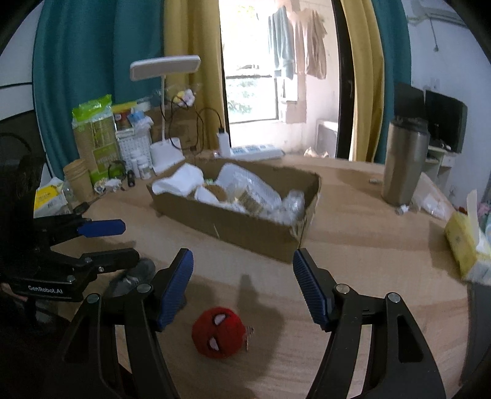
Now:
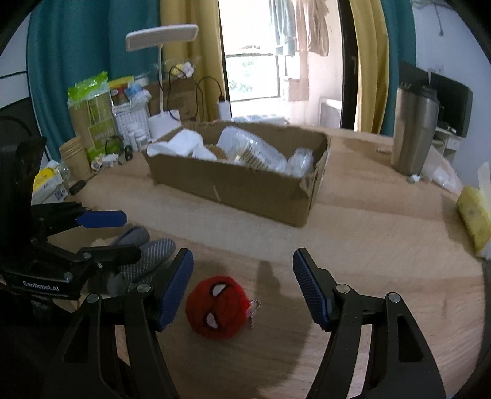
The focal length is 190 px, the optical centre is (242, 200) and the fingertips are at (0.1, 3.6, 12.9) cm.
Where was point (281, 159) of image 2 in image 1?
[276, 198]
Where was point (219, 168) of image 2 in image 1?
[219, 212]
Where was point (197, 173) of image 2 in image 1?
[199, 213]
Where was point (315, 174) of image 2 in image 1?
[304, 221]
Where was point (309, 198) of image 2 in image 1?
[298, 241]
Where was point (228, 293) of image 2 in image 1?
[227, 321]
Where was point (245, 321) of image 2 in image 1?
[241, 344]
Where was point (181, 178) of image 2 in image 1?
[184, 214]
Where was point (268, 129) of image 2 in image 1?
[265, 168]
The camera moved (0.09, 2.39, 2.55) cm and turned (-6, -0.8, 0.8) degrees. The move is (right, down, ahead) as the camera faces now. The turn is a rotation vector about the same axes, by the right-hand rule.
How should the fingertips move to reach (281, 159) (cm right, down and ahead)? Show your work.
Match in image 1: (276, 198)
Lens distortion: too large to triangulate
Depth by eye ≈ 27.2 cm
Right of the camera ≈ 5.8 cm
Down from the camera ≈ -6.1 cm
Offset = (right, down, depth) − fingertips = (5.8, -6.1, 27.2) − (0.1, 3.6, 12.9) = (5.7, -9.7, 14.3) cm
Between the fingers? no
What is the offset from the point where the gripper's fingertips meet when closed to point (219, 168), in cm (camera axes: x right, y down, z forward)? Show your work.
Match in image 1: (219, 212)
Lens distortion: small
With the camera's turn undone = (219, 212) rotated by (6, 0.8, -0.8) degrees = (222, 192)
Parallax in y = 192 − 168 = 24 px
Pixels from centre = 192 − 200 = -8 px
Depth = (focal length × move down − pixels from centre × move ahead) / parallax = (190 × 2.39 − (-8) × 2.55) / 24 = (454.1 − (-20.4)) / 24 = 474.5 / 24 = 19.8 cm
Right of the camera = (x − centre x) × depth / focal length = (219 − 242) × 19.8 / 190 = -2.4 cm
Down from the camera = (y − centre y) × depth / focal length = (168 − 200) × 19.8 / 190 = -3.3 cm
Offset = (right, down, depth) − fingertips = (-2.4, -3.3, 19.8) − (0.1, 3.6, 12.9) = (-2.5, -6.9, 6.9) cm
Between the fingers? no
